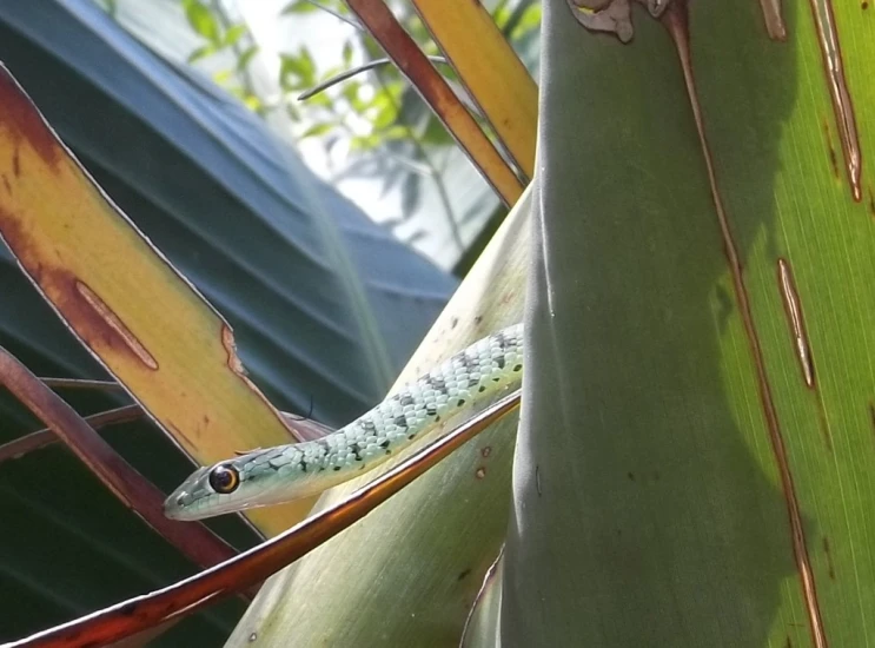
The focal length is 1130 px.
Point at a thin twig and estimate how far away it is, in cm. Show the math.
Pixel: (353, 73)
Opposite edges: (298, 96), (443, 57)
Size in the image = √((443 − 298)² + (96 − 57)²) = 150 px
True size ≈ 5.0 cm
Depth = focal length × true size / size in the image = 1130 × 5.0 / 150 = 37.7 cm
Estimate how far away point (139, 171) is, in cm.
48.1
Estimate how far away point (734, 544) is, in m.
0.223
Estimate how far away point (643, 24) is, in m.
0.213
